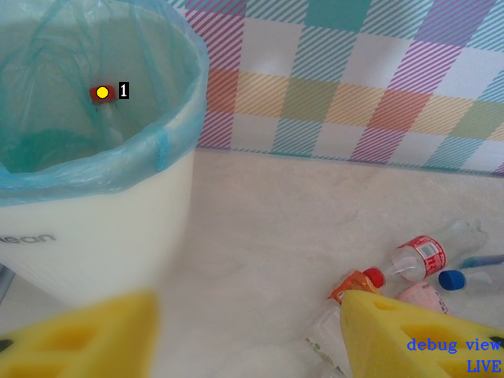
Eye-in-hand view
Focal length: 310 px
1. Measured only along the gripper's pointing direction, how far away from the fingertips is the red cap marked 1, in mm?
329 mm.
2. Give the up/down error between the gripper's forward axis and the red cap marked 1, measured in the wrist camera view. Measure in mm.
14 mm up.
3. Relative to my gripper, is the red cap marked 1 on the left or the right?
Left.
